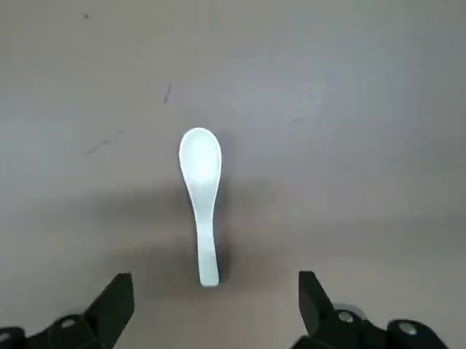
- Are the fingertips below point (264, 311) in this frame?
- No.
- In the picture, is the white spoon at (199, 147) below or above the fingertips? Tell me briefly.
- In the picture, the white spoon at (199, 147) is above the fingertips.
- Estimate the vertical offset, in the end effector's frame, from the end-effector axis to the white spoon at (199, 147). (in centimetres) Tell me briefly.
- It's 6.8 centimetres up.
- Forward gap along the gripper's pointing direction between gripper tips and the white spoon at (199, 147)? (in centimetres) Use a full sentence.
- Counting only the direction the gripper points, the white spoon at (199, 147) is ahead of the jaw tips by 10.0 centimetres.
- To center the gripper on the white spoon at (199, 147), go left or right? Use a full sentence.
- For alignment with the white spoon at (199, 147), the direction of travel is left.
